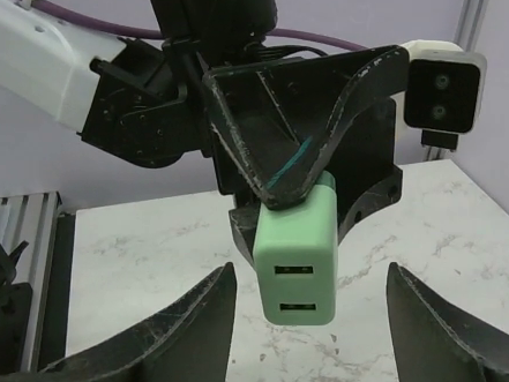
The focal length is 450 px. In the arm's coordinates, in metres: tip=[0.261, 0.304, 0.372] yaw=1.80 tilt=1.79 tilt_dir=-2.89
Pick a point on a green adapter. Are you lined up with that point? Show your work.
Green adapter: pixel (294, 249)
Going straight down, the gripper lands at: (311, 279)
Gap right in the image ≈ -0.007 m
Gap up in the image ≈ -0.002 m
Image right, in the arm's axes = (cos(yaw), sin(yaw)) = (cos(1.80), sin(1.80)) = (-0.227, 0.974)
Image up, in the arm's axes = (-sin(yaw), cos(yaw)) = (-0.974, -0.227)
Move = gap right · image right + gap up · image up = -0.007 · (-0.227, 0.974) + (-0.002) · (-0.974, -0.227) = (0.004, -0.006) m
Goal = tip + move = (0.261, 0.304) + (0.004, -0.006) = (0.265, 0.298) m
Distance to move = √(0.004² + (-0.006)²) = 0.007 m
Lined up (within 0.02 m)? 0.007 < 0.02, so yes
